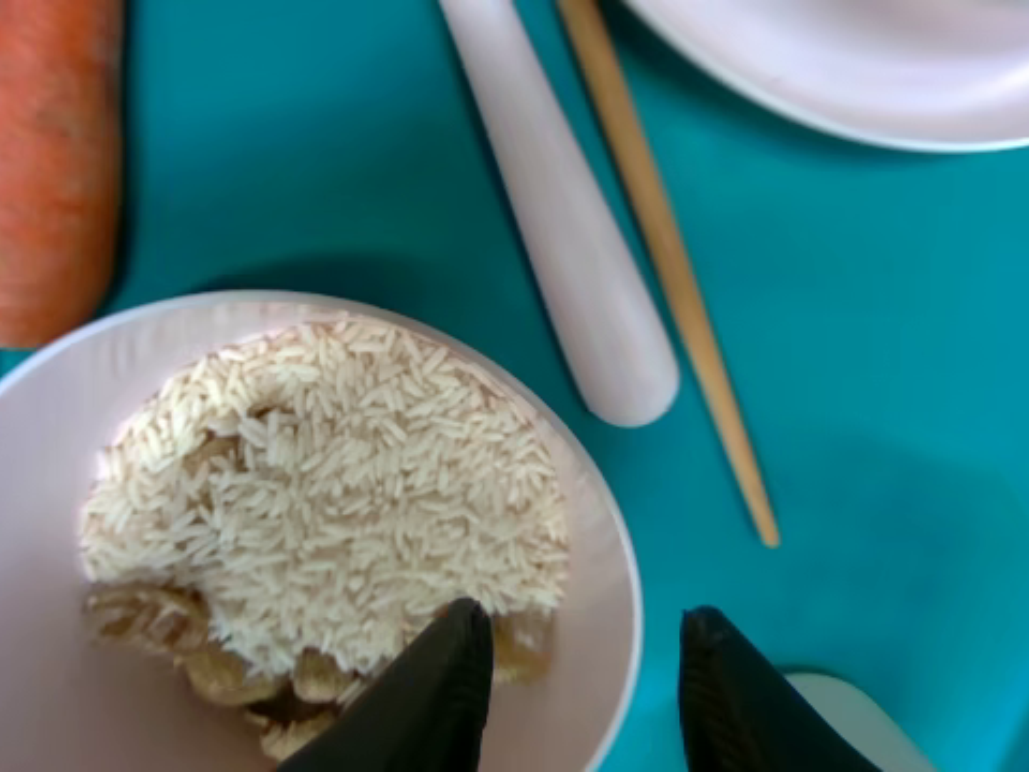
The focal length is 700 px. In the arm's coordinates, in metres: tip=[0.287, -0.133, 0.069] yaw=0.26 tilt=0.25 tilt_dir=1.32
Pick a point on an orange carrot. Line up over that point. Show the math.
Orange carrot: at (16, 170)
Spot straight below the gripper: (550, 483)
Offset right in the picture ≈ -0.091 m
Offset up in the picture ≈ 0.063 m
Picture right, in the arm's axes = (cos(yaw), sin(yaw)) = (cos(0.26), sin(0.26)) = (0.966, 0.257)
Picture up, in the arm's axes = (-sin(yaw), cos(yaw)) = (-0.257, 0.966)
Move = offset right × picture right + offset up × picture up = -0.091 × (0.966, 0.257) + 0.063 × (-0.257, 0.966) = (-0.104, 0.037) m
Goal = tip + move = (0.287, -0.133) + (-0.104, 0.037) = (0.183, -0.096) m
Length of the move = √((-0.104)² + 0.037²) = 0.110 m
Already lined up (within 0.02 m)? 0.110 ≥ 0.02, so no
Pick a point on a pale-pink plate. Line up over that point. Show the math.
Pale-pink plate: at (940, 76)
Spot straight below the gripper: (550, 483)
Offset right in the picture ≈ 0.079 m
Offset up in the picture ≈ 0.084 m
Picture right, in the arm's axes = (cos(yaw), sin(yaw)) = (cos(0.26), sin(0.26)) = (0.966, 0.257)
Picture up, in the arm's axes = (-sin(yaw), cos(yaw)) = (-0.257, 0.966)
Move = offset right × picture right + offset up × picture up = 0.079 × (0.966, 0.257) + 0.084 × (-0.257, 0.966) = (0.055, 0.101) m
Goal = tip + move = (0.287, -0.133) + (0.055, 0.101) = (0.342, -0.032) m
Length of the move = √(0.055² + 0.101²) = 0.115 m
Already lined up (within 0.02 m)? 0.115 ≥ 0.02, so no
